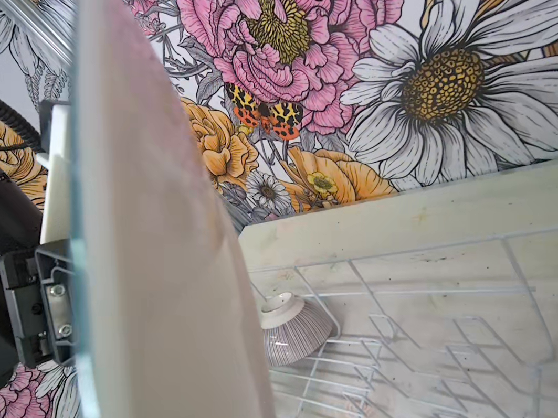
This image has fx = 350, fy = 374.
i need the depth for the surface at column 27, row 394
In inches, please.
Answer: ~25.8 inches
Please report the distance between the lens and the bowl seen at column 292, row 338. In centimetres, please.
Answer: ~43.3 centimetres
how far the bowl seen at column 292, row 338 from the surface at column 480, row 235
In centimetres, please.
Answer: ~25.3 centimetres
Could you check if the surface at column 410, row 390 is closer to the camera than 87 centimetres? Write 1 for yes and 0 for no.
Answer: 1
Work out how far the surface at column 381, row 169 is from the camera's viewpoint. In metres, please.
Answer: ~0.614 metres
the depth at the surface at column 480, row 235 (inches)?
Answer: ~17.2 inches
